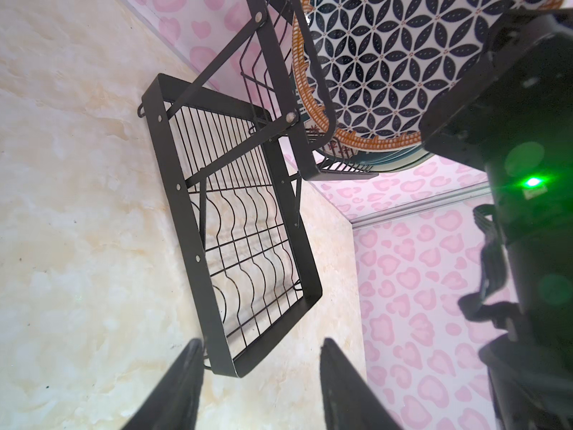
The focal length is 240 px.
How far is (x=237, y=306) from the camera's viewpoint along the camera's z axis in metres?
0.415

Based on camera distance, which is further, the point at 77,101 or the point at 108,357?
the point at 77,101

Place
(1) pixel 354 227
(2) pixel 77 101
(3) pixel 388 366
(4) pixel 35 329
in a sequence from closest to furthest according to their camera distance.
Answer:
(4) pixel 35 329 < (2) pixel 77 101 < (3) pixel 388 366 < (1) pixel 354 227

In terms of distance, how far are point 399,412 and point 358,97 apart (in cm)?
84.8

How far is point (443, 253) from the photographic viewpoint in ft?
2.745

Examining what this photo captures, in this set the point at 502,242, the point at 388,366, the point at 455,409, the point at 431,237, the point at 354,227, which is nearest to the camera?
the point at 502,242

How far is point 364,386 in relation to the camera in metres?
0.071

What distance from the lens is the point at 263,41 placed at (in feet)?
0.749

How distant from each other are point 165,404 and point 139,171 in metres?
0.345

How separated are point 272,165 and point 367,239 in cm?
60.7

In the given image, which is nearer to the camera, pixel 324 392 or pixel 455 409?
pixel 324 392

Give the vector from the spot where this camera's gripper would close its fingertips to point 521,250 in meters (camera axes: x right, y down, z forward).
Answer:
(0.105, -0.037, 0.014)

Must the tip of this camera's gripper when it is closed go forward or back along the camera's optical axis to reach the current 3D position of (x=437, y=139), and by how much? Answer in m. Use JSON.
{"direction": "forward", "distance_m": 0.056}

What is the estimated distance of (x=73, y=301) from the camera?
237 mm

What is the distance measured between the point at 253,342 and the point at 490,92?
0.404 metres

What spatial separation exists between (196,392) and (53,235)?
0.271 metres

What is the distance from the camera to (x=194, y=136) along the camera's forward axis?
42.1 centimetres

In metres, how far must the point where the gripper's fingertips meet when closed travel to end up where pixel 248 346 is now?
0.337

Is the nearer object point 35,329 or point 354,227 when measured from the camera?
point 35,329

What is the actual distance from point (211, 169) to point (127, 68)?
0.800ft

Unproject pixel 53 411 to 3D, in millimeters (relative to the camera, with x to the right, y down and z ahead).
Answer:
(-222, 176, 205)

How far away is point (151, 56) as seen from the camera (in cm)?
40.1

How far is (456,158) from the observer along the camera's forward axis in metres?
0.159

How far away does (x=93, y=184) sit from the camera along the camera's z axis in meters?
0.278

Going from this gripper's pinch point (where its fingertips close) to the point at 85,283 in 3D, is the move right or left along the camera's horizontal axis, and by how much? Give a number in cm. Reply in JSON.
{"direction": "left", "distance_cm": 21.7}

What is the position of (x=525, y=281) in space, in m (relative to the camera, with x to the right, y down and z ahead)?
(0.093, 0.024, 0.105)

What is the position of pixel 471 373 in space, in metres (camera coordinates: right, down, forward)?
(0.485, 0.392, 0.691)
